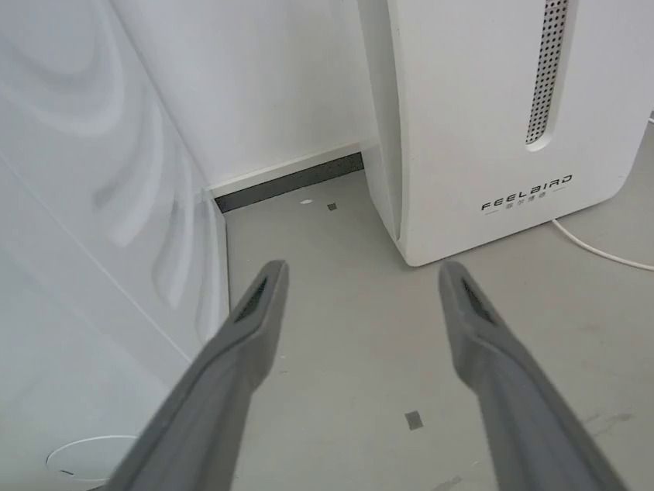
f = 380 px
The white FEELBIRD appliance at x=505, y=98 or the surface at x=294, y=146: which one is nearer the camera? the white FEELBIRD appliance at x=505, y=98
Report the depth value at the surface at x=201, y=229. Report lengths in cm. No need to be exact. 65 centimeters
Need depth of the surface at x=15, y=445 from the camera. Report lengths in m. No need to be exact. 0.36 meters
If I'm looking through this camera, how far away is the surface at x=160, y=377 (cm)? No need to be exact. 35 centimeters
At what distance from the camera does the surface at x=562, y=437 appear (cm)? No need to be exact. 6 centimeters
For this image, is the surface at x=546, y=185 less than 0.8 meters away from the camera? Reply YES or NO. YES
